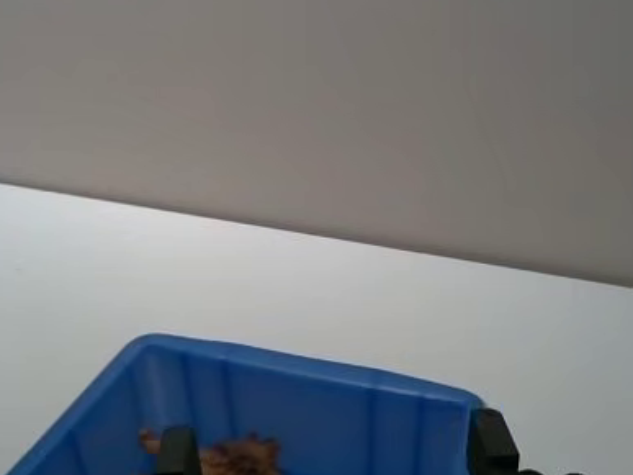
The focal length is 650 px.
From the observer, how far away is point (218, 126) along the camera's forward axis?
1.882 feet

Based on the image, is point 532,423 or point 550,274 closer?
point 532,423

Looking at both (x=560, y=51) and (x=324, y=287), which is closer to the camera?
(x=560, y=51)

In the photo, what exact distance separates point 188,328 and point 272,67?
8.67 inches

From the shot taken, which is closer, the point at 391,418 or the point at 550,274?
the point at 391,418

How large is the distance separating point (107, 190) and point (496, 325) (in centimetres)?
41.1

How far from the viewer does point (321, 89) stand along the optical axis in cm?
52.1

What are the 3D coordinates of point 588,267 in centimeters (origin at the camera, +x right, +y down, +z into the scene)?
(21.2, 2.4, 50.1)

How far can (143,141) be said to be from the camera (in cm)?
61.3

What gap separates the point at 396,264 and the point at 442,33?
0.588ft

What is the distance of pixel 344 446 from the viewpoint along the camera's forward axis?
0.312 metres

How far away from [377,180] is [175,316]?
0.649 feet

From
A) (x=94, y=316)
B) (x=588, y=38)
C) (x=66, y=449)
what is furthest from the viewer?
(x=94, y=316)

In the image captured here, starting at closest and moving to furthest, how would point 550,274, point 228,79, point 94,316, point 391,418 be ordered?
point 391,418, point 94,316, point 550,274, point 228,79

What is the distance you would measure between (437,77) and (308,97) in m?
0.106

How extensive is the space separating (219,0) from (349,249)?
22.6 cm

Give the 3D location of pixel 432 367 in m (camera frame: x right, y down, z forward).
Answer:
(0.075, 0.084, 0.414)

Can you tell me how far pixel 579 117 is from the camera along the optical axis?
45.5 centimetres

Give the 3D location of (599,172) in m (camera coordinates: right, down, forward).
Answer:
(0.204, -0.046, 0.466)

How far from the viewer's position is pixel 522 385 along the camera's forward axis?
1.295 ft

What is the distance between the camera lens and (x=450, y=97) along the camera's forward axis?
19.06 inches

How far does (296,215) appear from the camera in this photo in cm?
58.3

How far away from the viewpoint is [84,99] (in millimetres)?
616
